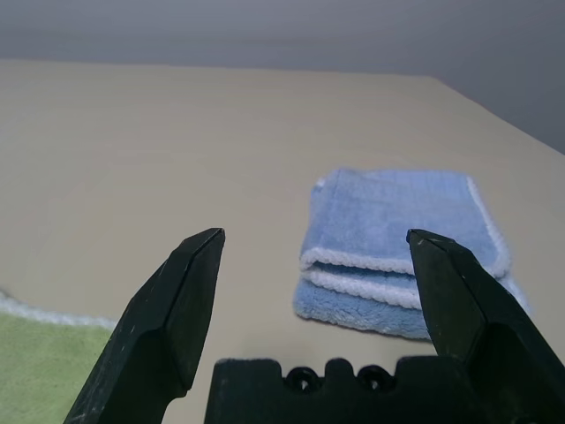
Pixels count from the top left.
### What distance separates the point at x=309, y=147 from the camera?
48.8 cm from the camera.

### Depth estimate for the point at x=527, y=246, please.
About 31.1 cm from the camera.

### What's the camera depth reading for the point at x=250, y=245?
The point at x=250, y=245 sits about 28.9 cm away.

